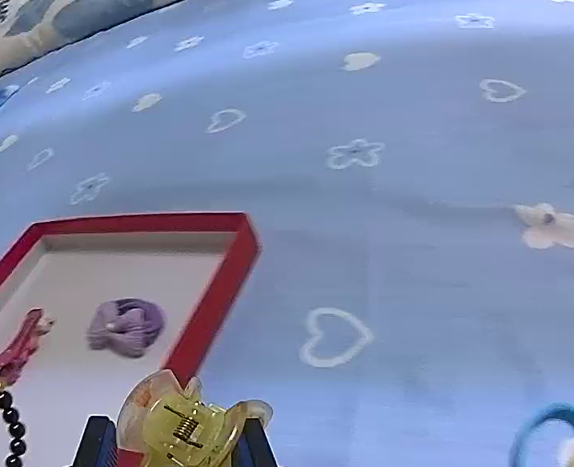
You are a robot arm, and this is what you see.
Query: I need to know which is nearer the camera, the spot at <16, 316> or the spot at <113, 438>.
Result: the spot at <113, 438>
Query: Tell me how far into the scene the spot at <222, 323> sits, measured from the camera.
Result: 0.272 meters
Query: Is the spot at <454, 171> nearer the camera than the spot at <74, 99> is?
Result: yes
Query: Say which is more distant from the camera: the spot at <471, 14> or the spot at <169, 175>.
Result: the spot at <471, 14>
Query: So how far is the spot at <74, 99> from the spot at <16, 316>?
Result: 0.411 meters
